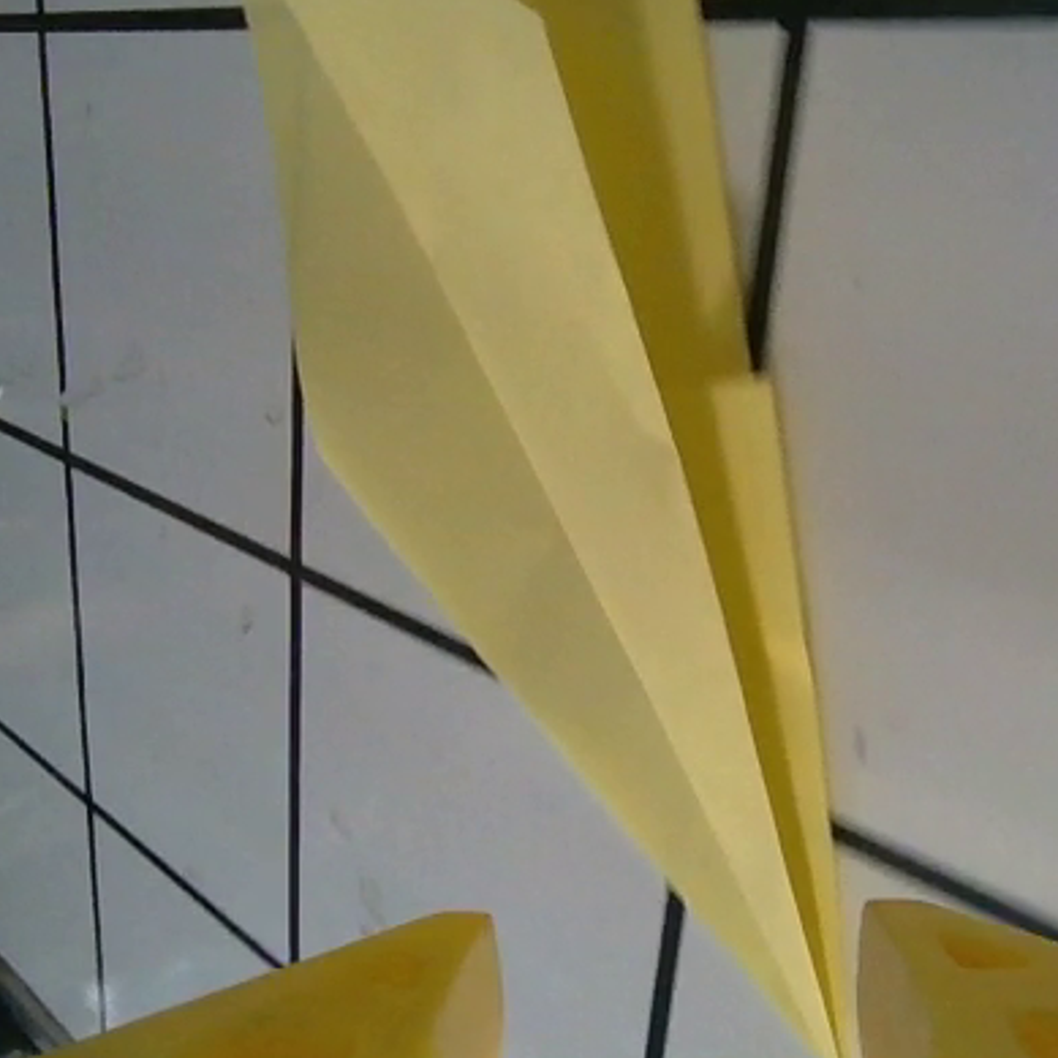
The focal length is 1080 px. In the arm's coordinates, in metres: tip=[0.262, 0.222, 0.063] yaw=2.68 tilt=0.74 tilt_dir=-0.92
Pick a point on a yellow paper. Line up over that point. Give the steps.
Yellow paper: at (531, 398)
Spot straight below the gripper: (935, 787)
Offset right in the picture ≈ -0.064 m
Offset up in the picture ≈ 0.048 m
Picture right, in the arm's axes = (cos(yaw), sin(yaw)) = (cos(2.68), sin(2.68)) = (-0.895, 0.445)
Picture up, in the arm's axes = (-sin(yaw), cos(yaw)) = (-0.445, -0.895)
Move = offset right * picture right + offset up * picture up = -0.064 * (-0.895, 0.445) + 0.048 * (-0.445, -0.895) = (0.036, -0.071) m
New position = tip + move = (0.262, 0.222) + (0.036, -0.071) = (0.298, 0.151) m
Length of the move = sqrt(0.036^2 + (-0.071)^2) = 0.080 m
Lined up to begin with (within 0.02 m)? 0.080 >= 0.02, so no
